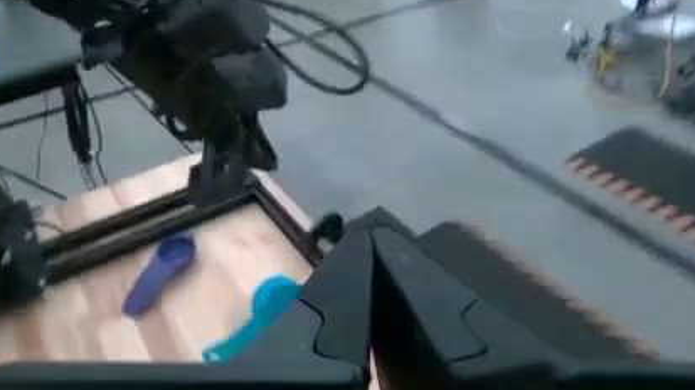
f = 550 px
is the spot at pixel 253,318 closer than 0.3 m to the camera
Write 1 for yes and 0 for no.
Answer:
0
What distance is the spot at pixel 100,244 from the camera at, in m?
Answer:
0.75 m
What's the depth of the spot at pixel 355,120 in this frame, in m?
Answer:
2.71 m
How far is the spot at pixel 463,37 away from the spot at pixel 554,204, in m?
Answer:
1.65 m
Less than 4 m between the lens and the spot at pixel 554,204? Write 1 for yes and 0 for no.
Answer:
1
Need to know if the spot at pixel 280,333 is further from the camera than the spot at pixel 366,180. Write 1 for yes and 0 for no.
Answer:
0
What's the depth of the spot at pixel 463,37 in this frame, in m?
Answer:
3.46 m
